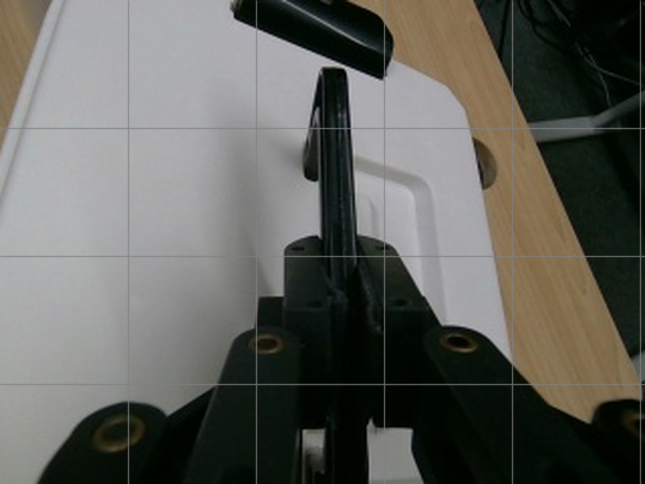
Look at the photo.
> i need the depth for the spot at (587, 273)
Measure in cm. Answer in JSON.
{"value_cm": 42.3}
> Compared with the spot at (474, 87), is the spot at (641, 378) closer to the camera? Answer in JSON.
{"value": false}
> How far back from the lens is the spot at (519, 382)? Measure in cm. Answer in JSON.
{"value_cm": 6.4}
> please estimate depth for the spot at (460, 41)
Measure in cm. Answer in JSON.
{"value_cm": 43.0}
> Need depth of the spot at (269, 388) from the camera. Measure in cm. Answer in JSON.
{"value_cm": 6.2}
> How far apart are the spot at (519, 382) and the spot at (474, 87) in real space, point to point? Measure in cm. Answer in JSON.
{"value_cm": 41.1}
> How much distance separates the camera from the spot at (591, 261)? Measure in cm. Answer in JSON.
{"value_cm": 139.9}
